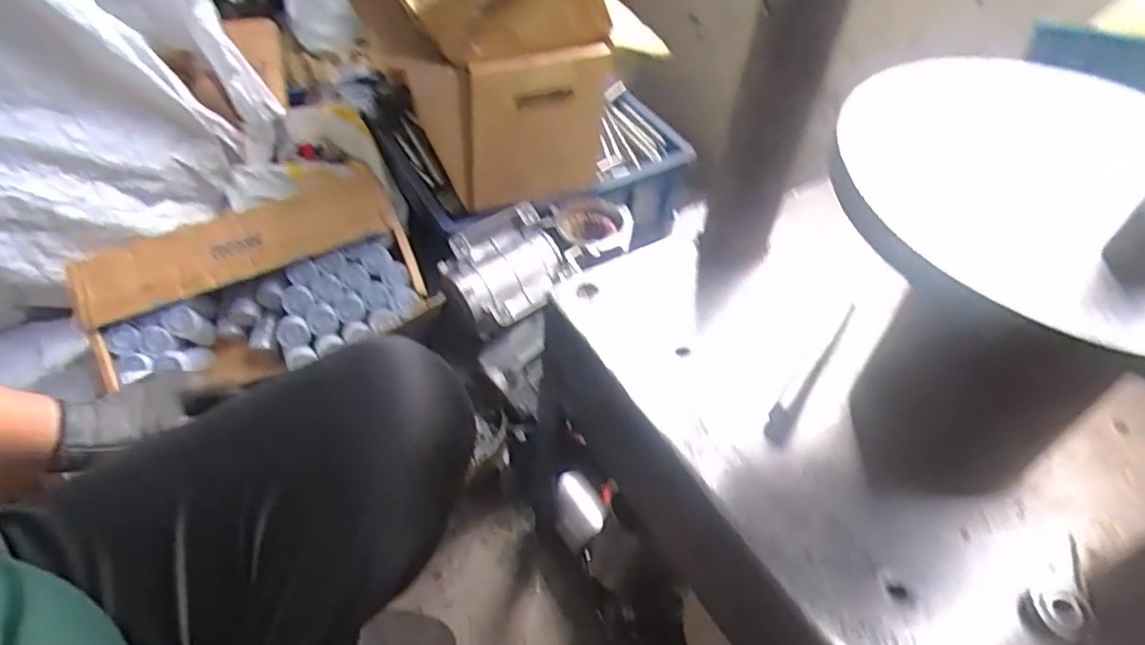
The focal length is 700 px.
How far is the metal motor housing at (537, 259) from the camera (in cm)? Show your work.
Edges: (456, 306), (624, 205)
Actual size ≈ 25.4 cm
Size in the image = sqrt((624 - 456)^2 + (306 - 205)^2) = 196 px
Depth = focal length * actual size / size in the image = 700 * 25.4 / 196 = 90.7 cm
